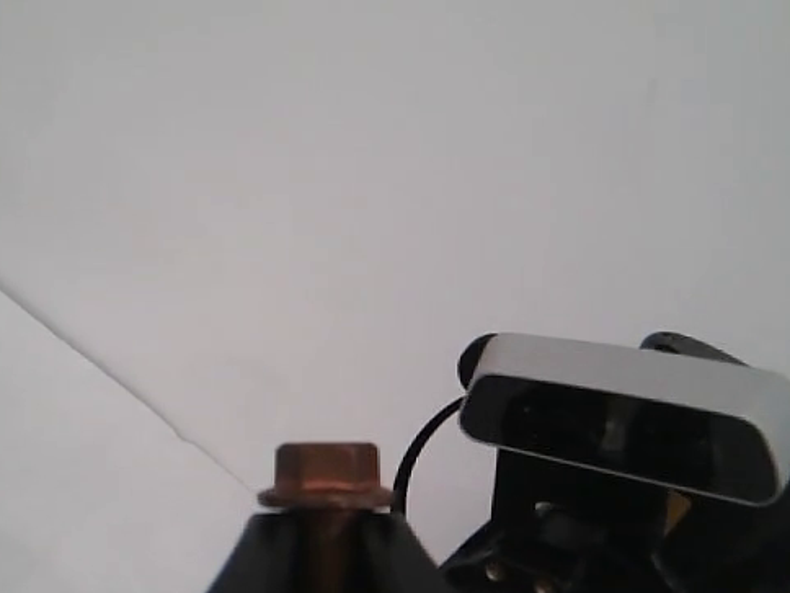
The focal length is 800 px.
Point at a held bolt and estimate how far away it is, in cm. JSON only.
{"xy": [320, 472], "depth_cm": 11.2}
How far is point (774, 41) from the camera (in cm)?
52.1
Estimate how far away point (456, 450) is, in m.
0.669
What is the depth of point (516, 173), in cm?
58.6
